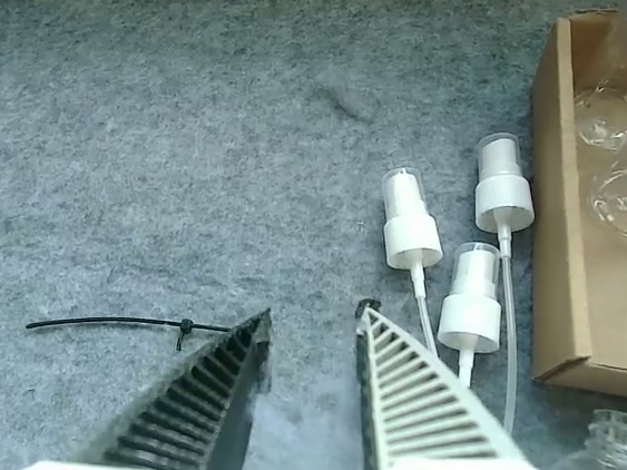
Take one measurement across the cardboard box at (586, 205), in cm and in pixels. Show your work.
True size ~ 15.7 cm
Endpoints: (586, 13), (587, 389)
Size in the image = sqrt((587 - 586)**2 + (389 - 13)**2) = 376 px
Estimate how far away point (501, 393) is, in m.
0.198
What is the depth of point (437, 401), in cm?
9.9
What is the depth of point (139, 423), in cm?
9.3
